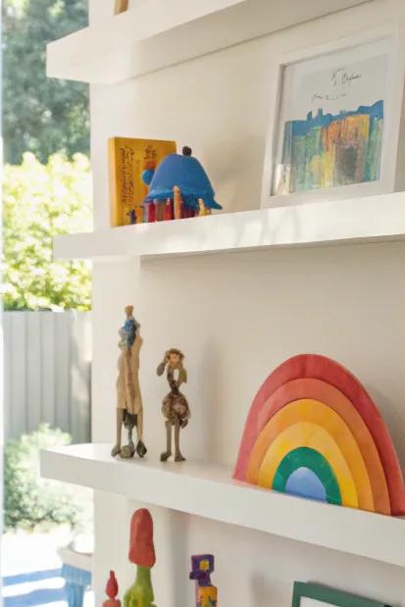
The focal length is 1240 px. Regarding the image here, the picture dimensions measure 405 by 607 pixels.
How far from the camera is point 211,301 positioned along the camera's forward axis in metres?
1.77

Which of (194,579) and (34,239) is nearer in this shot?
(194,579)

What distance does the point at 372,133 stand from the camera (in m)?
1.37

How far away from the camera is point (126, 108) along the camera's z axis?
2002 millimetres

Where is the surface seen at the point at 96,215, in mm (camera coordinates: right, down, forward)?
(-171, -144, 2039)

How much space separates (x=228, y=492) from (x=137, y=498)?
0.75 ft

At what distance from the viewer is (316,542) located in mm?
1341

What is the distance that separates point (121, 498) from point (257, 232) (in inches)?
27.8

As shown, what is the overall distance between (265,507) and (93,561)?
0.73 metres

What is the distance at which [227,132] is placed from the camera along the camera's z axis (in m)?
1.73

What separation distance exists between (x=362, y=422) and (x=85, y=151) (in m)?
1.19

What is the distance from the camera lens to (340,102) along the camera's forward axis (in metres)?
1.43

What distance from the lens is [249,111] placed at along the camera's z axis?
1.68m

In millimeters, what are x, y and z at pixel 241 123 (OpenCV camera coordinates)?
(54, -248, 1697)

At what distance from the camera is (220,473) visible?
165cm

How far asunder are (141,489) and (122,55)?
0.62m

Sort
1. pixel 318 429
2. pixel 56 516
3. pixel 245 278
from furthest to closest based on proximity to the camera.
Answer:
pixel 56 516
pixel 245 278
pixel 318 429

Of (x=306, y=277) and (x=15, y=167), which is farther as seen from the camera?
(x=15, y=167)

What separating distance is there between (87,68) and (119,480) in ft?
2.08

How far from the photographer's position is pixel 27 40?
8.67 ft

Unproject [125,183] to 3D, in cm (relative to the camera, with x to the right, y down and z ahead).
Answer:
(-11, -17, 177)

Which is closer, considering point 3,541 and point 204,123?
point 204,123

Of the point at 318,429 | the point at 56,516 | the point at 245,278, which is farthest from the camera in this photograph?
the point at 56,516
